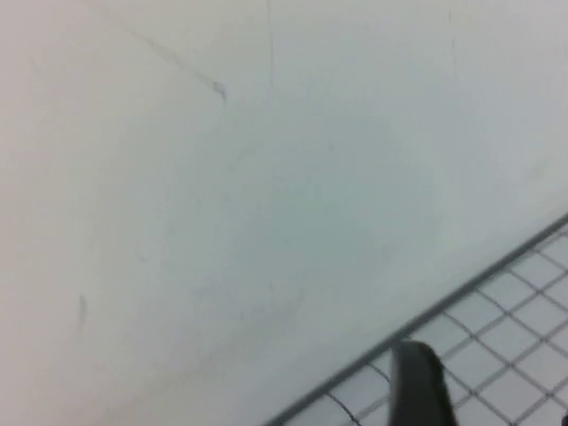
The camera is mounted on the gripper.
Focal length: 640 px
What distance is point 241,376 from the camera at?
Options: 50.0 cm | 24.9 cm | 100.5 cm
50.0 cm

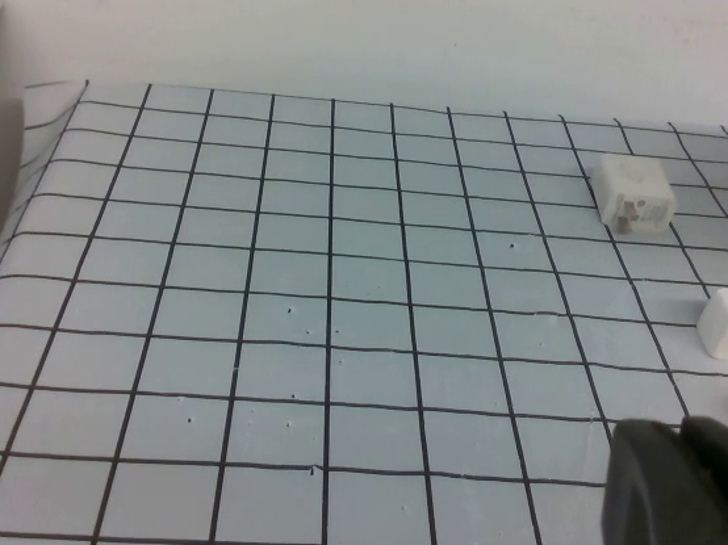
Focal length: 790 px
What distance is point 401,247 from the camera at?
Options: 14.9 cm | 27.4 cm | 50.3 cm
50.3 cm

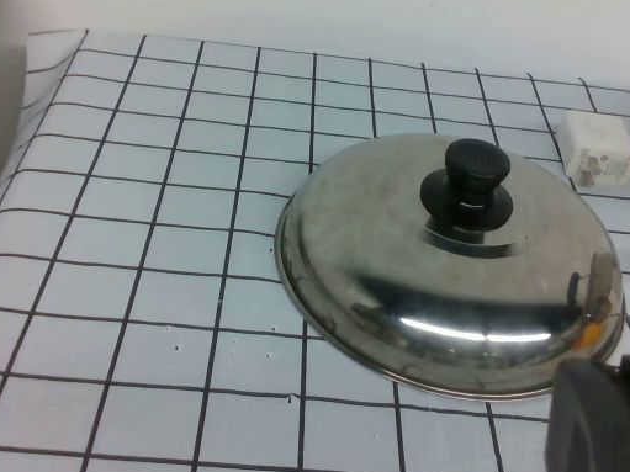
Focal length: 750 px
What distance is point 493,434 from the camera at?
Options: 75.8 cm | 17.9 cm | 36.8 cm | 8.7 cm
36.8 cm

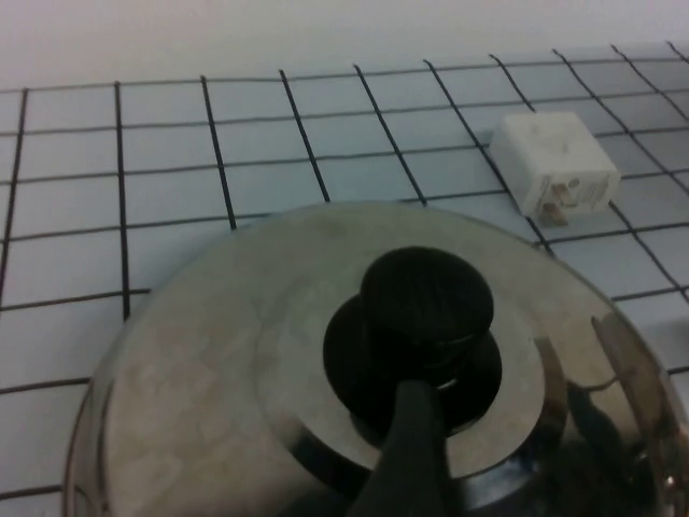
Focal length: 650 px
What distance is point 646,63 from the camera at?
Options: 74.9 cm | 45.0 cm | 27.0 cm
45.0 cm

